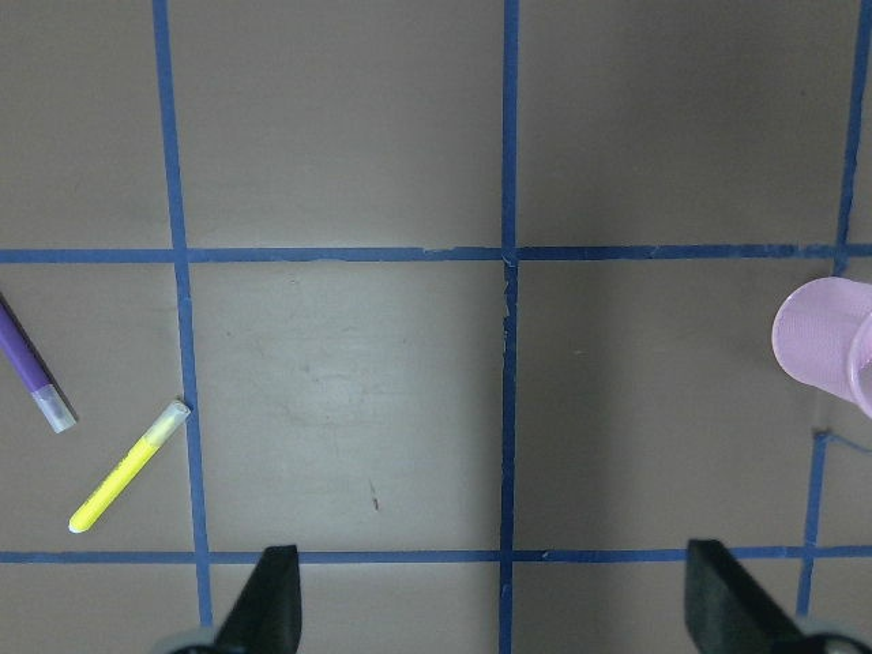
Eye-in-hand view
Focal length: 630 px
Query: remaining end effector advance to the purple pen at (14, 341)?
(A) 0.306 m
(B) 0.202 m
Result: (A)
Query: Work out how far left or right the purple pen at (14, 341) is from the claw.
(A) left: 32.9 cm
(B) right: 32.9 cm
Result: (A)
